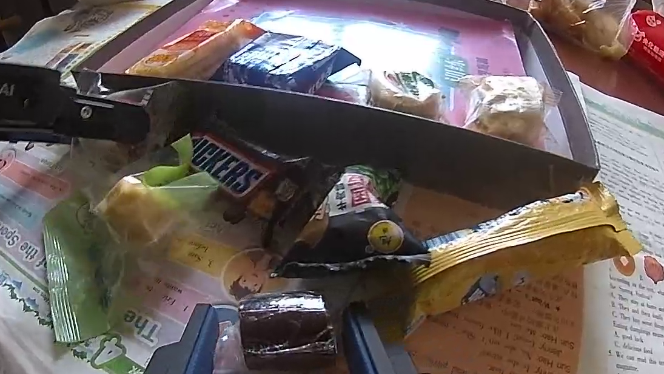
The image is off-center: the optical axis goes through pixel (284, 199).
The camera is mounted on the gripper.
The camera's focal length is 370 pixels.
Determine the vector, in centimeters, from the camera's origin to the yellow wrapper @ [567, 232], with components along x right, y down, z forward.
[9.9, 0.5, 10.2]
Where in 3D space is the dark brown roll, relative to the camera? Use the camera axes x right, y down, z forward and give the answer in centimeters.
[0.1, 3.3, 10.7]
